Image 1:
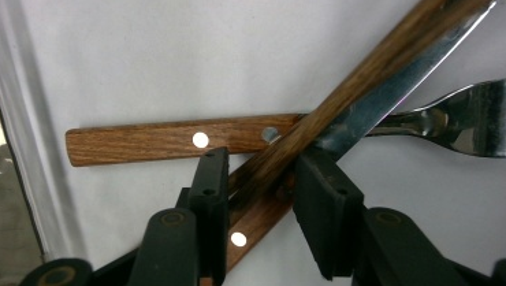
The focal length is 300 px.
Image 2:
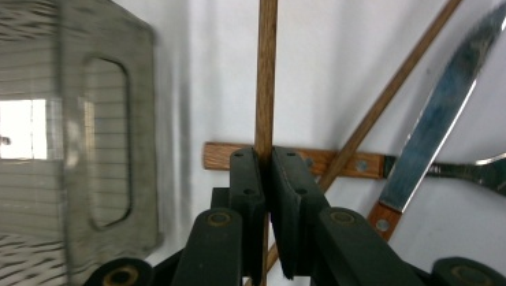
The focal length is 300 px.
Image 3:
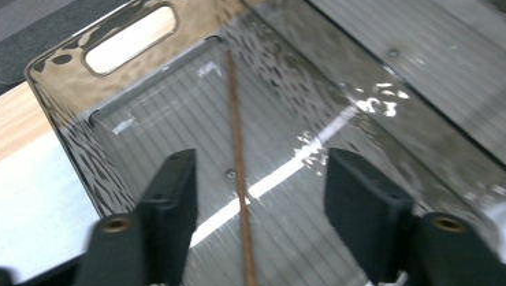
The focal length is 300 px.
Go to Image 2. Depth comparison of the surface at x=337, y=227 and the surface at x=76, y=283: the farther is the surface at x=76, y=283.
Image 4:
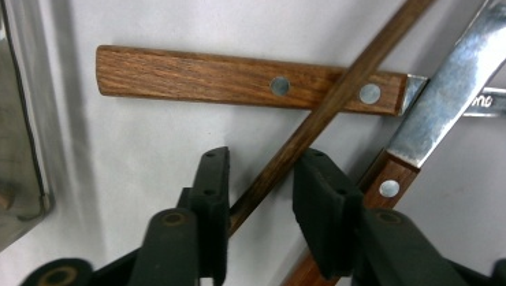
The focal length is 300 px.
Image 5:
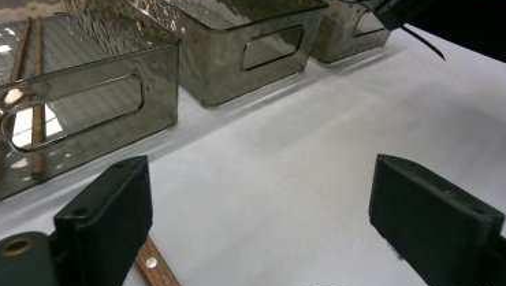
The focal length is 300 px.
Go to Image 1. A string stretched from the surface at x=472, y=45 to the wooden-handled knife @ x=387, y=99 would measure 4cm.
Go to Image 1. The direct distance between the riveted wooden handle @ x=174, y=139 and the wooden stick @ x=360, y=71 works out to 7cm.
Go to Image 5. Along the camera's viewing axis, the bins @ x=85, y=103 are 25cm out.
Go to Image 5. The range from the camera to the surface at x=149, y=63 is 20cm.
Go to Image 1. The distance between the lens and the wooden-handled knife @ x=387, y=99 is 10cm.
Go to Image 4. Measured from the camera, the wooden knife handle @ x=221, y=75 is 9cm away.
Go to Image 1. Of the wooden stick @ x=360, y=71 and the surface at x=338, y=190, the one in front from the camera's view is the surface at x=338, y=190.
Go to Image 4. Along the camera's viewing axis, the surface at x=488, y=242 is 11cm out.
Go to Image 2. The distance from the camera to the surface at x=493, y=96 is 15cm.
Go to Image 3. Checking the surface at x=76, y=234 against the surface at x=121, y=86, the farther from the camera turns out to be the surface at x=121, y=86.
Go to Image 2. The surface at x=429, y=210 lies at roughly 16cm from the camera.
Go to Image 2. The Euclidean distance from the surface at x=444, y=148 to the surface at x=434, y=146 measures 1cm.
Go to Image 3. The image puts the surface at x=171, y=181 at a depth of 8cm.
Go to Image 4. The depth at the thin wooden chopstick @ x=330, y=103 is 9cm.
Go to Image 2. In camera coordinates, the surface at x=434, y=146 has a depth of 15cm.
